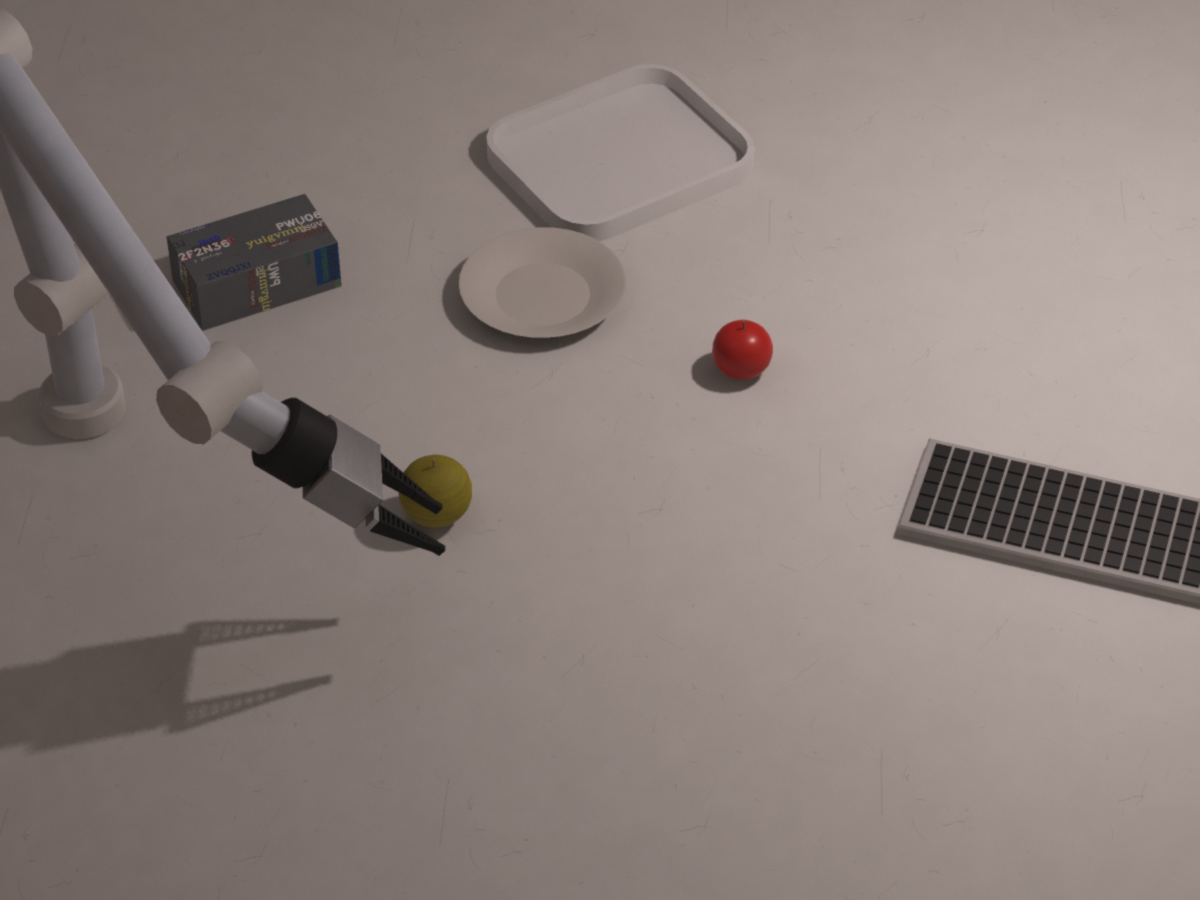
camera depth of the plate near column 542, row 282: 3.02 meters
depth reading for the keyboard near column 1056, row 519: 2.75 meters
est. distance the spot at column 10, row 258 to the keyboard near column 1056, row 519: 1.16 meters
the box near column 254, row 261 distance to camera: 2.96 meters
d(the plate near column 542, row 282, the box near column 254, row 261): 0.31 meters
